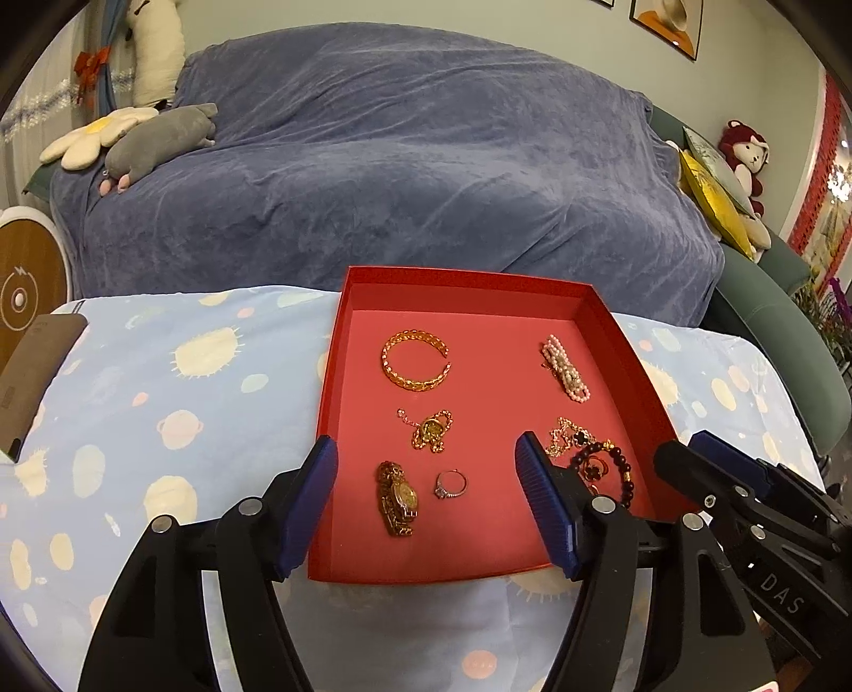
Compute the depth of the gold watch in camera coordinates.
(A) 17.8 cm
(B) 11.2 cm
A
The gold watch width?
(A) 2.3 cm
(B) 1.2 cm
A
ok so the red tray and the blue blanket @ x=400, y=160, which one is further away from the camera in this shot
(A) the blue blanket
(B) the red tray
A
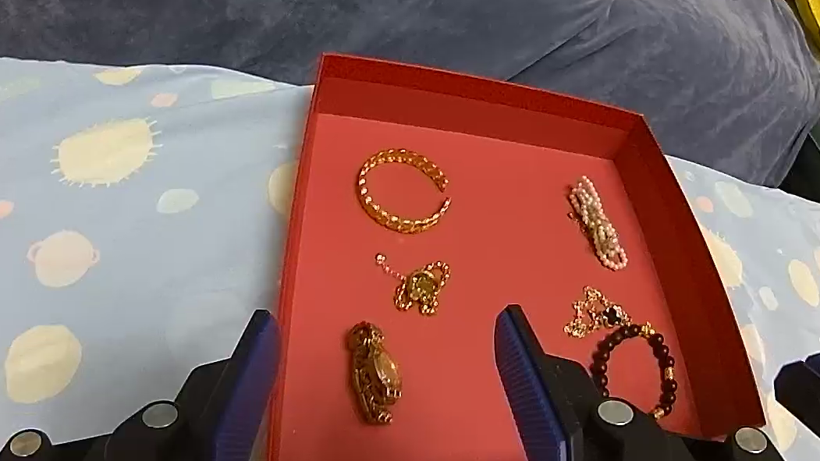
Compute the depth of the gold watch in camera coordinates.
(A) 20.4 cm
(B) 31.0 cm
A
